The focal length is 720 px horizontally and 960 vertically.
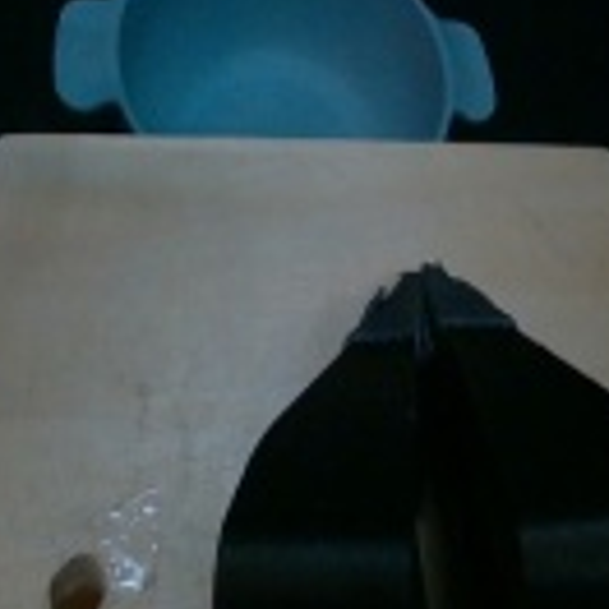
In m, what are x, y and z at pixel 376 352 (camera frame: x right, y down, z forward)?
(0.011, 0.005, 0.108)

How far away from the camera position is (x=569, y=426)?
0.280 feet

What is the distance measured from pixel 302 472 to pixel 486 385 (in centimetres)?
2.9

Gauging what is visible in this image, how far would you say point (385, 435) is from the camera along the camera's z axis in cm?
8.9

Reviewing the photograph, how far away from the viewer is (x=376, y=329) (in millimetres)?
116

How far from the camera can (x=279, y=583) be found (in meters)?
0.074

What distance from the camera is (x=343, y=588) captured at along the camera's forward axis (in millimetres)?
73

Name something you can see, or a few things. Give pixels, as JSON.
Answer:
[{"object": "blue-grey bowl", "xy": [274, 57]}]

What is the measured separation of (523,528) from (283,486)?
0.026m

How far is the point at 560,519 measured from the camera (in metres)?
0.073

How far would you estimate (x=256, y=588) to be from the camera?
0.243 ft

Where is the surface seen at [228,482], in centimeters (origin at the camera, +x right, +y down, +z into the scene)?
(-1.4, 2.5, 13.9)

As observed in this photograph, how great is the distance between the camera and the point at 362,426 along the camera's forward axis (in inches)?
3.59
